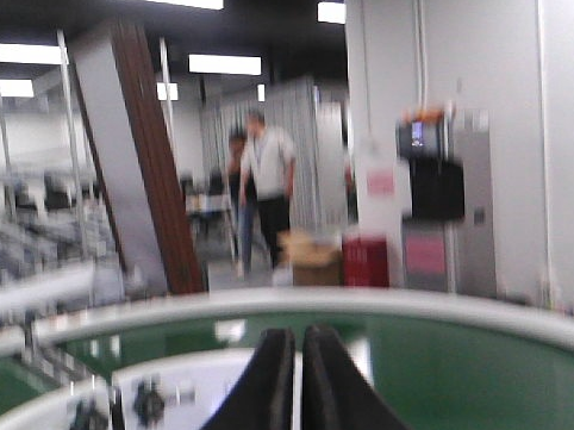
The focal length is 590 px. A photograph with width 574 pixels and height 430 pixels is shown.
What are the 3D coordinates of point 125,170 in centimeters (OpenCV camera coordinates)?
(-61.4, -16.8, 225.6)

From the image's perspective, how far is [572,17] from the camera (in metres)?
3.349

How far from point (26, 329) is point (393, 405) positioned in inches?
43.57

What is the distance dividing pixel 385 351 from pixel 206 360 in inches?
15.22

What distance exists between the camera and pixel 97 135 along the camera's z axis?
7.869 feet

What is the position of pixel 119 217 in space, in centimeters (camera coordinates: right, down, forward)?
(-69.0, 1.0, 244.4)

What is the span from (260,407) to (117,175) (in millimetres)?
2364

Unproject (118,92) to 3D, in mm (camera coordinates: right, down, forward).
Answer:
(-598, -436, 2112)

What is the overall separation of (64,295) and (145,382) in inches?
37.82

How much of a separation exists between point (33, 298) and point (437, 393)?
1.441m

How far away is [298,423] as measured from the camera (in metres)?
0.180

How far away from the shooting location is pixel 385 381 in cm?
111.6

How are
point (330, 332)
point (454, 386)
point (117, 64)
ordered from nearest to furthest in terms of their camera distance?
point (330, 332)
point (454, 386)
point (117, 64)

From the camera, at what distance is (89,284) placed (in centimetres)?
199.8

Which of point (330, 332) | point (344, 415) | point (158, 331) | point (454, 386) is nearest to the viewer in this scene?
point (344, 415)

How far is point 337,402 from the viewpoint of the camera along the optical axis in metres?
0.085

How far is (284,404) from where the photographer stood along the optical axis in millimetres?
86

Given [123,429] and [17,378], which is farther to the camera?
[17,378]

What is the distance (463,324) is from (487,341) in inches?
5.42

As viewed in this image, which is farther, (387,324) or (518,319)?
(387,324)

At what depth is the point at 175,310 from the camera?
172.1 centimetres

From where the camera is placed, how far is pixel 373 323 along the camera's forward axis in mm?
1496

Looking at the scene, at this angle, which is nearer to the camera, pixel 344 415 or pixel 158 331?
pixel 344 415
